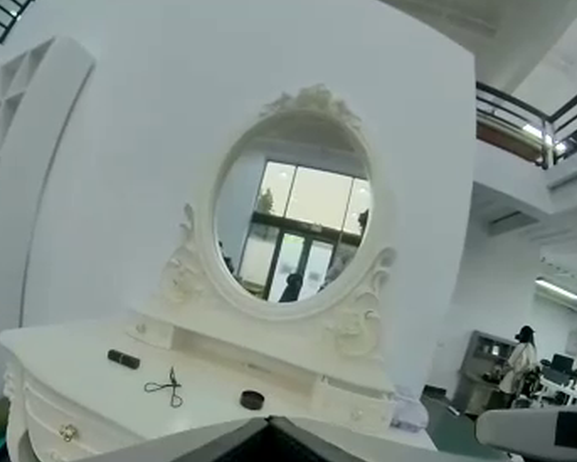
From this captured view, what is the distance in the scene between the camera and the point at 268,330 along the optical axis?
2.125 ft

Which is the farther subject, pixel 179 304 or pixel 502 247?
pixel 502 247

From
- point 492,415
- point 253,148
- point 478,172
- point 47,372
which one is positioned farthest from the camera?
point 478,172

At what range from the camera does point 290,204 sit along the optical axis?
29.76 inches

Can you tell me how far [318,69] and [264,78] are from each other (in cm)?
17.8

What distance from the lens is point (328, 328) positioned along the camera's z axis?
2.072 feet

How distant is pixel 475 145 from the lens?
2.422ft

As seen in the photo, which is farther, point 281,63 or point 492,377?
point 492,377

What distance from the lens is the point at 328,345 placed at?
0.620 metres

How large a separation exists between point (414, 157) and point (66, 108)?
144.5 centimetres

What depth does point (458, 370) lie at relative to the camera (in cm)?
288.5

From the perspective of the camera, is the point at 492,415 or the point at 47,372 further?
the point at 47,372

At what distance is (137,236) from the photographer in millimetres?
783

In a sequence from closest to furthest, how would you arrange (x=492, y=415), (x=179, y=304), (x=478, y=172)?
(x=492, y=415) < (x=179, y=304) < (x=478, y=172)

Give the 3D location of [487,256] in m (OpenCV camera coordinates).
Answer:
(2.804, 0.226, 3.158)

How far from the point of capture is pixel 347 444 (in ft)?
0.204

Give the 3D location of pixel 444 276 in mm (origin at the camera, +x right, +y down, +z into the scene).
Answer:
(445, 111, 661)

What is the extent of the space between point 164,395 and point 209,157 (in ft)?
2.268

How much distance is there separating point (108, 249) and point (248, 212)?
53.1 cm

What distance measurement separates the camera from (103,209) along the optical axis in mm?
831

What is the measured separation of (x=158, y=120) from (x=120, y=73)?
441 mm

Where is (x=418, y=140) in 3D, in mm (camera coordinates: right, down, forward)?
(385, -283, 739)

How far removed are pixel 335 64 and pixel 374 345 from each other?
880 mm
